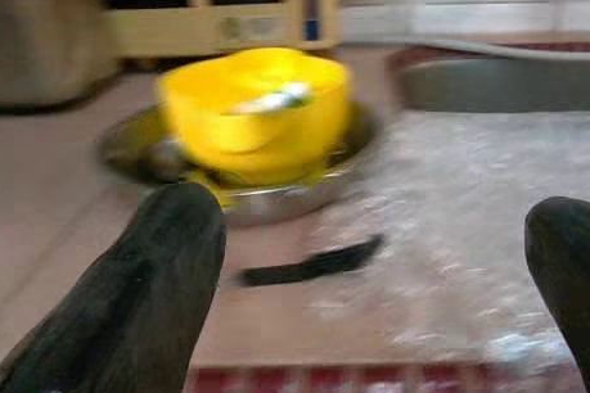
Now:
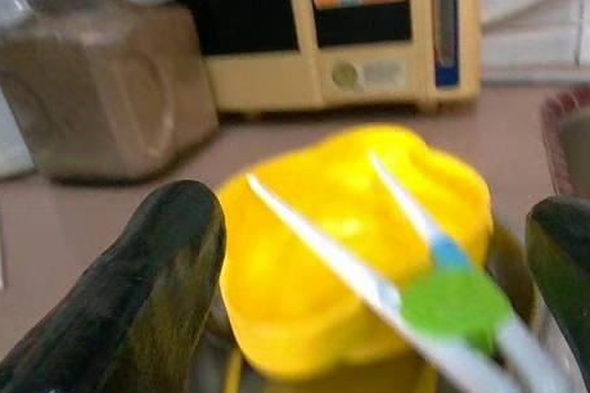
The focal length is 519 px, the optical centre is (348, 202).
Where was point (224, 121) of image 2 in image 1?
[123, 67]
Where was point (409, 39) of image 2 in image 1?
[281, 0]
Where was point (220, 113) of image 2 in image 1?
[120, 59]
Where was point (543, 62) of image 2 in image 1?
[384, 31]
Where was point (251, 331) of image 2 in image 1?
[209, 137]
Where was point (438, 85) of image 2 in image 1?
[305, 38]
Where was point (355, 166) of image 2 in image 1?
[253, 74]
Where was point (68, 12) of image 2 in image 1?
out of view
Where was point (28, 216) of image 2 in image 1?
out of view
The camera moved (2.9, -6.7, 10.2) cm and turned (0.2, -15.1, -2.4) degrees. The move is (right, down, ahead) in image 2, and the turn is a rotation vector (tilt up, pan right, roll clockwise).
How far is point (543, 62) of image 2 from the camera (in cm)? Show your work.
Match in image 1: (384, 31)
Lens distortion: small
With the camera's turn undone = (384, 31) rotated by (-0.2, 15.1, 2.4) degrees = (535, 28)
Disparity in y = 28 - 62 = -34 px
Pixels from centre = 28 - 202 = -174 px
Depth = (focal length × move down - pixels from centre × move ahead) / disparity = (519 × (-6.7) - (-174) × 10.2) / (-34) = (-3477.3 - (-1774.8)) / (-34) = -1702.5 / (-34) = 50.1 cm
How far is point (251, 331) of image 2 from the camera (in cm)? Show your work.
Match in image 1: (209, 137)
Lens distortion: small
With the camera's turn undone = (209, 137) rotated by (-0.2, 15.1, 2.4) degrees = (352, 138)
Disparity in y = 138 - 331 = -193 px
Pixels from centre = 138 - 202 = -64 px
Depth = (focal length × move down - pixels from centre × move ahead) / disparity = (519 × (-6.7) - (-64) × 10.2) / (-193) = (-3477.3 - (-652.8)) / (-193) = -2824.5 / (-193) = 14.6 cm
